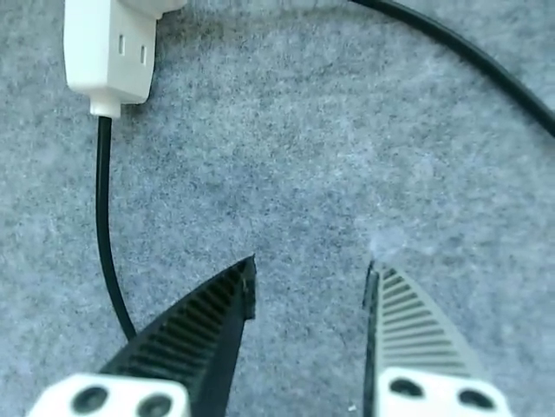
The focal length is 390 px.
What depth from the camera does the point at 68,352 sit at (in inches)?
7.40

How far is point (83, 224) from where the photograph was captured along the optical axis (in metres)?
0.183

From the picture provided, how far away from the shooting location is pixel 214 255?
160 mm

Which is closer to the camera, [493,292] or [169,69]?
[493,292]

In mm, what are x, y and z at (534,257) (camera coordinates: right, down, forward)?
(81, 15, 124)

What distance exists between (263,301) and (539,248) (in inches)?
3.78

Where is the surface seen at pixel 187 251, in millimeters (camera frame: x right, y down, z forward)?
(-37, 17, 165)

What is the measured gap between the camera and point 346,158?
0.143 m

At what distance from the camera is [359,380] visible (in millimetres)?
143

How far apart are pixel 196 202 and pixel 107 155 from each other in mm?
43

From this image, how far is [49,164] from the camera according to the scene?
0.188m

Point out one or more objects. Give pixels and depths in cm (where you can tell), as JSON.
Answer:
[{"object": "black cord", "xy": [104, 217]}, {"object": "white outlet socket", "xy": [107, 48], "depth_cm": 13.9}]

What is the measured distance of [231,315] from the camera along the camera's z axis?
108 millimetres

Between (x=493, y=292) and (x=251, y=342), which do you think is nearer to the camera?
(x=493, y=292)

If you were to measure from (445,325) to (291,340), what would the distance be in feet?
0.228

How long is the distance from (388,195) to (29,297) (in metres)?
0.179

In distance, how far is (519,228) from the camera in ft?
0.411

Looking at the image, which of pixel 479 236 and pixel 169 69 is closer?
pixel 479 236
